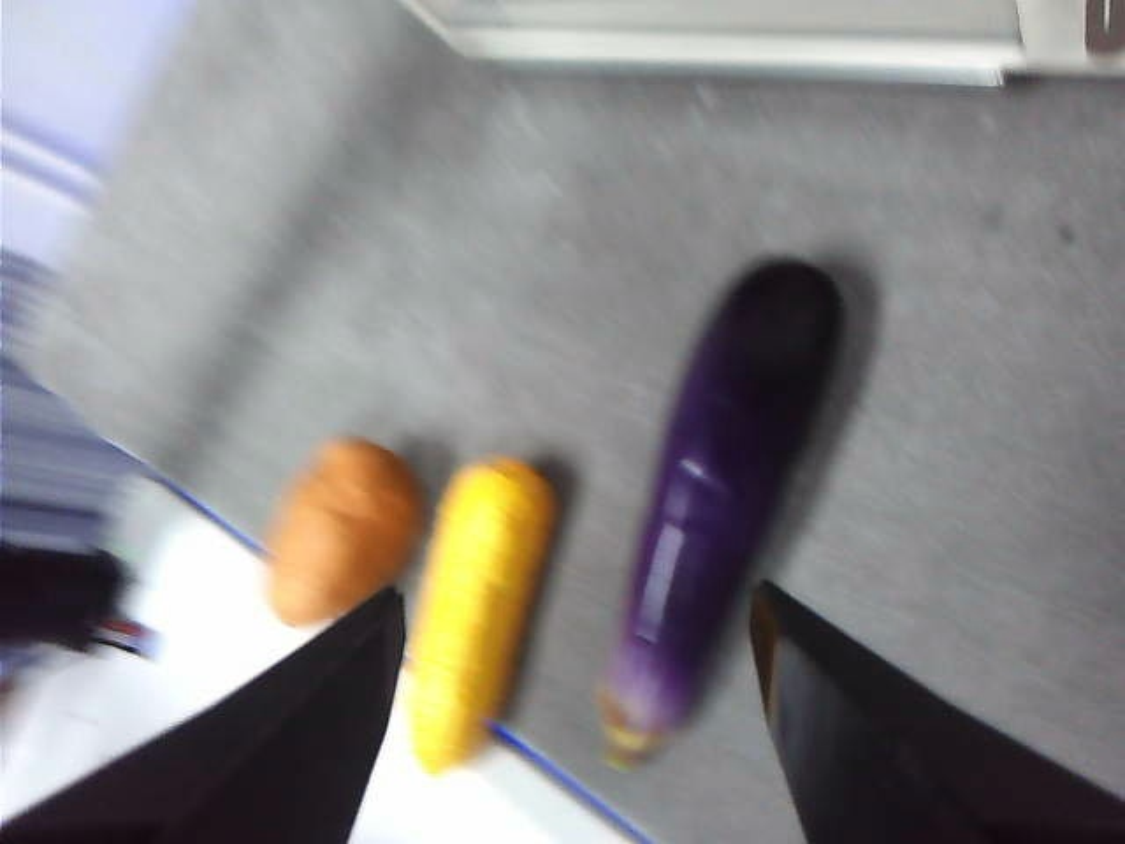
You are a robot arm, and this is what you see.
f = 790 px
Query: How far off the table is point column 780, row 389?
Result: 2.9 centimeters
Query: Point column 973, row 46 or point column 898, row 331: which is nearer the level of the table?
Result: point column 898, row 331
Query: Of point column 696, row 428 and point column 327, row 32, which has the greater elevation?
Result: point column 696, row 428
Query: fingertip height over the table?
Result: 18.8 centimeters
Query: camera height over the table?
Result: 29.5 centimeters
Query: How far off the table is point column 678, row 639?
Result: 2.8 centimeters
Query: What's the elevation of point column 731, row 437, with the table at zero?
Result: 3.5 centimeters
